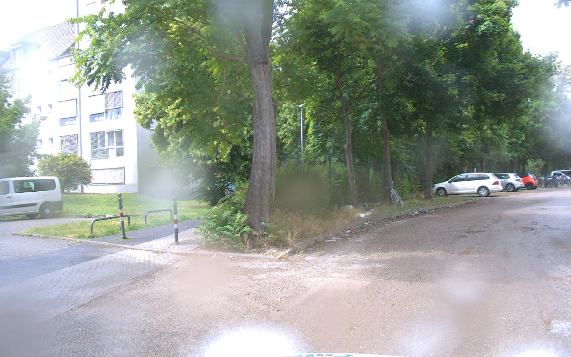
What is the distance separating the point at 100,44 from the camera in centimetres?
955

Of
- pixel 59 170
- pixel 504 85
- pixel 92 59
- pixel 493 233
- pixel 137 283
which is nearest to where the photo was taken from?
pixel 137 283

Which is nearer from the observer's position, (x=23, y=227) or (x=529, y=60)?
(x=23, y=227)

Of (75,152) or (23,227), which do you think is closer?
(23,227)

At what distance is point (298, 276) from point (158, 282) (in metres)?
2.14

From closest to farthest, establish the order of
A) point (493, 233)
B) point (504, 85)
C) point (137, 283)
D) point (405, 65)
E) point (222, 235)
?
1. point (137, 283)
2. point (222, 235)
3. point (493, 233)
4. point (405, 65)
5. point (504, 85)

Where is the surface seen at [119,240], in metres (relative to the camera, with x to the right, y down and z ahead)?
(-4.21, 1.51, 11.82)

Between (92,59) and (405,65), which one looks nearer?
(92,59)

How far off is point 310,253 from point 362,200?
1010 centimetres

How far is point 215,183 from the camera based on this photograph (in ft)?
89.2

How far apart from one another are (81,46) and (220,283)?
247 inches

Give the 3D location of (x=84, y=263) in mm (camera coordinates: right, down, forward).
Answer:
(-3824, 1550, 8938)

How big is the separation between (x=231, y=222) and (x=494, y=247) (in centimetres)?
525

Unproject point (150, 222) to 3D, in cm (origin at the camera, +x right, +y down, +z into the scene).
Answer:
(-452, 145, 1549)

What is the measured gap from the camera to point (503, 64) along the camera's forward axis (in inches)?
872

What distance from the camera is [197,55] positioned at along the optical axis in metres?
11.5

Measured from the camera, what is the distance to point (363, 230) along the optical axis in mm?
12692

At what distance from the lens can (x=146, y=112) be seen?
25.9 meters

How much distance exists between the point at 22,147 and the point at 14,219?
22.4ft

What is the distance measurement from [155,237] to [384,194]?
14.0 metres

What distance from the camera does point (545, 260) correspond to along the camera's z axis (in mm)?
8135

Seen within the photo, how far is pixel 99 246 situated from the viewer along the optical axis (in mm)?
11078

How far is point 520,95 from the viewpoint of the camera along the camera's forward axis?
72.4 feet
